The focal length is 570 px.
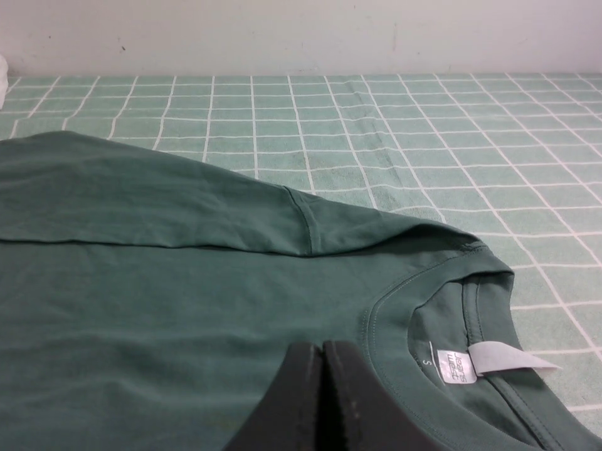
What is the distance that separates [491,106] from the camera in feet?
2.196

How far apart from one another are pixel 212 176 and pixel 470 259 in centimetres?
22.1

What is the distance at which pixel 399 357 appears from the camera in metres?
0.320

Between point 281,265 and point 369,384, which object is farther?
point 281,265

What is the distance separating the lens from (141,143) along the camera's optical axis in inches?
22.23

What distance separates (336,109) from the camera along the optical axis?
25.78 inches

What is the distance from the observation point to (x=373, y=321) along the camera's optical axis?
0.346 metres

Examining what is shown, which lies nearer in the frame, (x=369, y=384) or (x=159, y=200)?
(x=369, y=384)

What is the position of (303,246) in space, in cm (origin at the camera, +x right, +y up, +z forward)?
(0.2, -1.5, 41.2)

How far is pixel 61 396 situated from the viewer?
29.6cm

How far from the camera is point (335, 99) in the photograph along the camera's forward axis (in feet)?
2.229

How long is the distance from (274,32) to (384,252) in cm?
41.9

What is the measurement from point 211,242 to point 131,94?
0.344 metres

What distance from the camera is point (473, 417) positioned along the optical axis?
0.286m

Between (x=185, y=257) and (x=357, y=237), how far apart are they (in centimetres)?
12.4

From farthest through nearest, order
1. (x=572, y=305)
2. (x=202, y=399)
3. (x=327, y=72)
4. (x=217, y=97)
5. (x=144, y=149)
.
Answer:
(x=327, y=72) → (x=217, y=97) → (x=144, y=149) → (x=572, y=305) → (x=202, y=399)

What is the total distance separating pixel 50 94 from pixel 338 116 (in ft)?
1.110

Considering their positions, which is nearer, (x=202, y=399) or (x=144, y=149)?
(x=202, y=399)

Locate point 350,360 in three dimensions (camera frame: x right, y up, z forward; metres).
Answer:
(0.009, -0.025, 0.104)

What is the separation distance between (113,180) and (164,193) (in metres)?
0.048

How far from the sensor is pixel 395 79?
2.464 ft

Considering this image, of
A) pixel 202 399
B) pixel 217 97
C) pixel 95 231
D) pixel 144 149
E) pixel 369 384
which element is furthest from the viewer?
pixel 217 97

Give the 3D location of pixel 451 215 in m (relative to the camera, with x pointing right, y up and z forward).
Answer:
(0.121, 0.008, 0.458)
